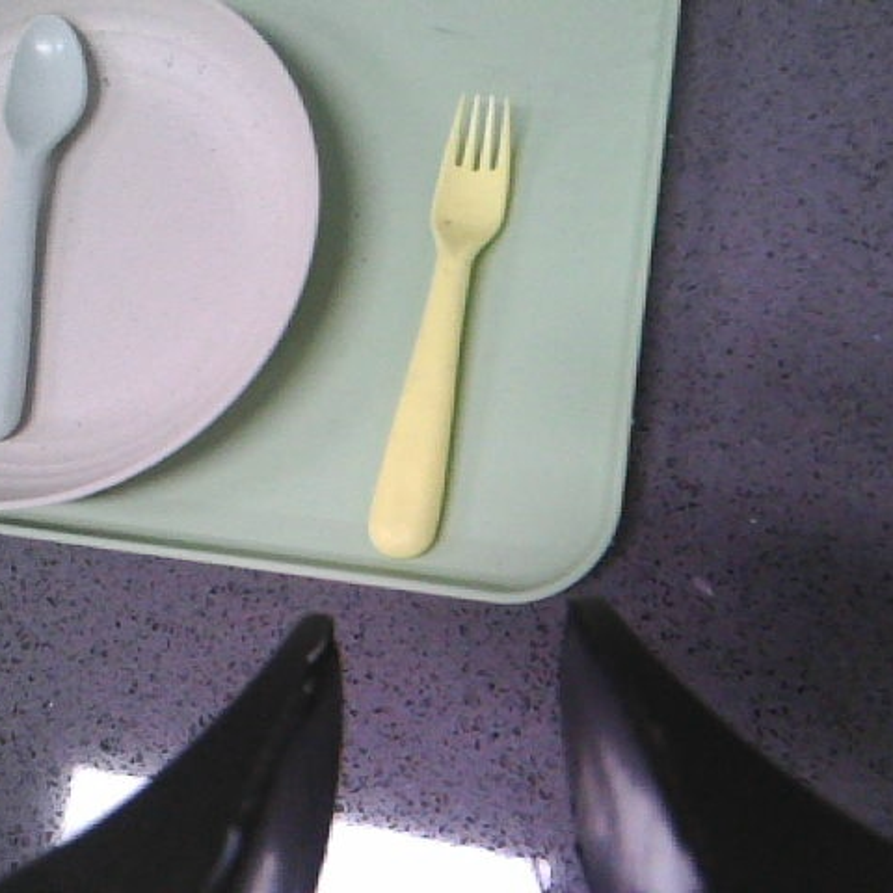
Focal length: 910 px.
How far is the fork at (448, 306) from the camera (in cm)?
32.3
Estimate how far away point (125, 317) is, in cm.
32.0
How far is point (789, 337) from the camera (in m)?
0.295
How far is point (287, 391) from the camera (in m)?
0.311
